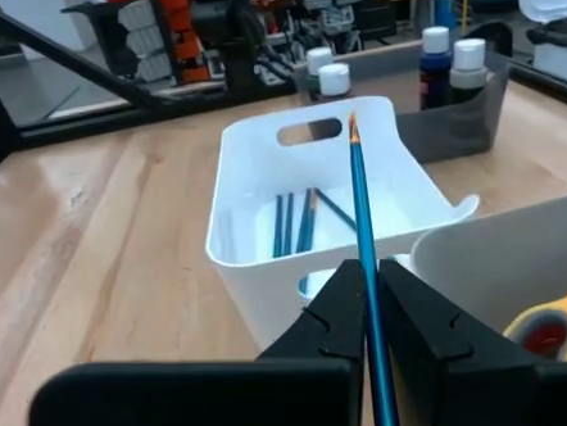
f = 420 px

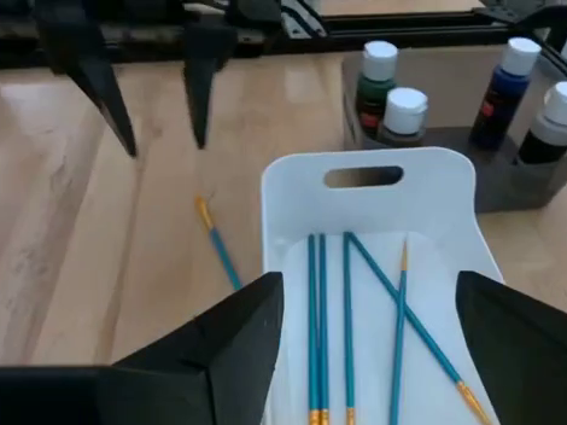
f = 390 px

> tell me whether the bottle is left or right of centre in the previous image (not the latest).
right
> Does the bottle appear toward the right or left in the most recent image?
right
